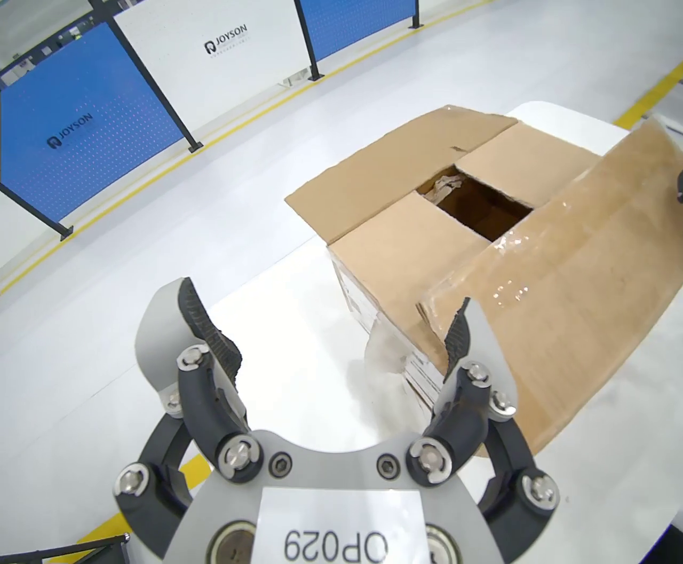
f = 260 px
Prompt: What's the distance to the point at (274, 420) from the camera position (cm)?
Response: 34.3 centimetres

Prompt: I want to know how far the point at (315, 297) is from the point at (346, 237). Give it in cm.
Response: 18.6 centimetres

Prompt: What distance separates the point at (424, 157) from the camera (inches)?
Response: 12.1 inches

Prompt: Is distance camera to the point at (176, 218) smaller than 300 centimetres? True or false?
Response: true

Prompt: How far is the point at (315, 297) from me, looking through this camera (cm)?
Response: 43.6 centimetres

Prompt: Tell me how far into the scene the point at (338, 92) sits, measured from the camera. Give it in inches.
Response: 89.5 inches

